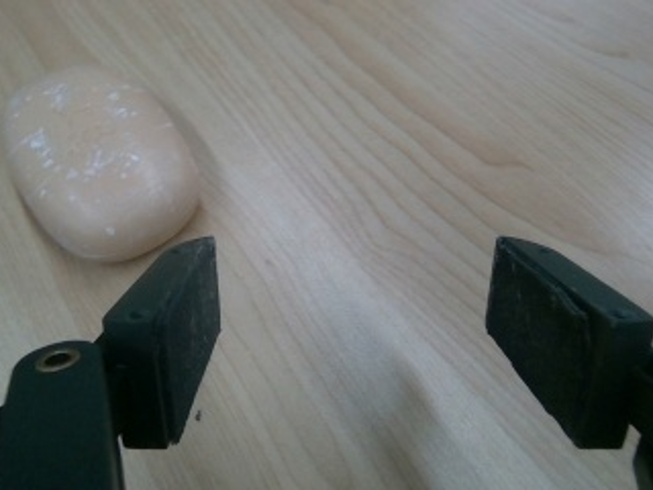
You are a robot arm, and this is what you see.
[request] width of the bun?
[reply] The bun: about 5.7 cm.
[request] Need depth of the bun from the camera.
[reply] Maybe 14.6 cm.
